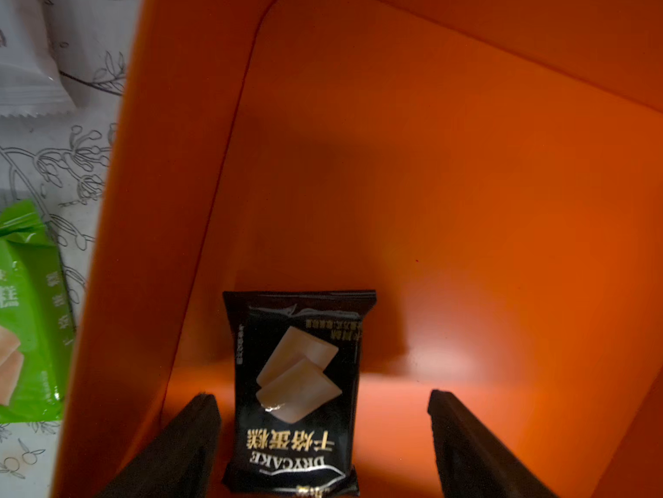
**Check whether the storage box at <482, 181> lies right of the TCP.**
yes

**Compute the x-y correction (gripper frame, no approach) needed to point the gripper at the lone black cookie packet at <297, 374>. Answer in mm. A rough figure will do. Answer in a sentence.**
Move 7 mm to the left and 5 mm up to align with the lone black cookie packet at <297, 374>.

**With 20 mm more along my pointing direction, would I still be short of the storage box at <482, 181>?**
yes

